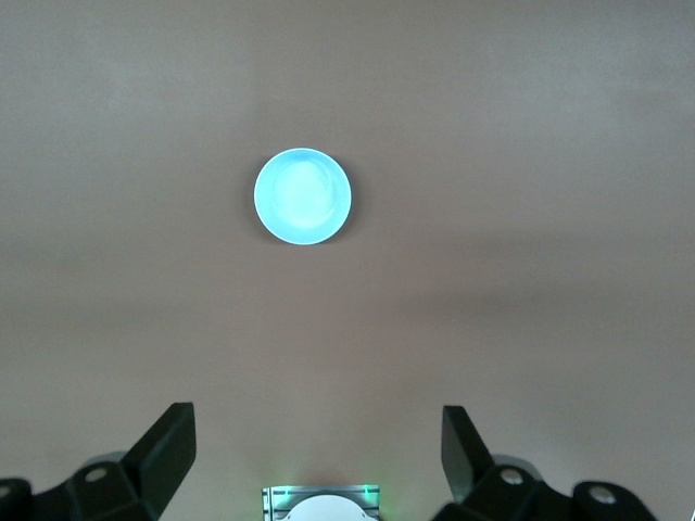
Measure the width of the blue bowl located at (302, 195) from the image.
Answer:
4.8 inches
